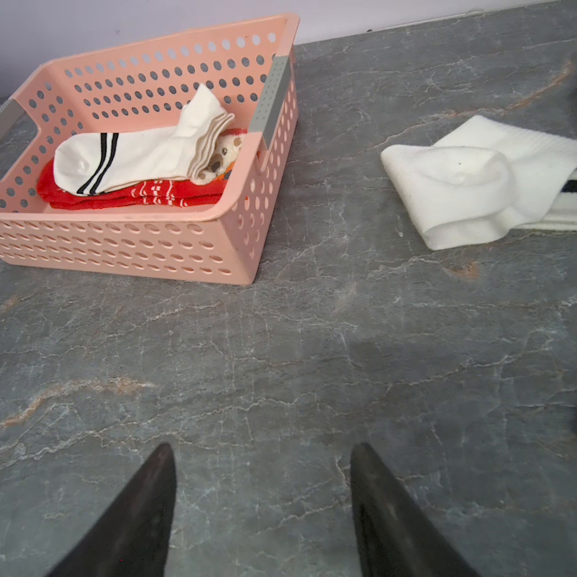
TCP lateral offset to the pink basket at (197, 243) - left 4 centimetres
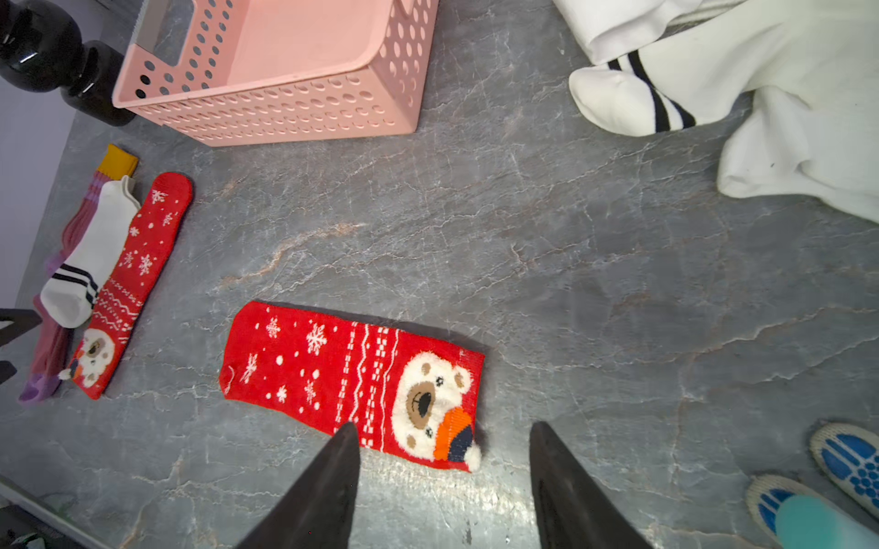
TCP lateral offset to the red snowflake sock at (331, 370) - left 9 centimetres
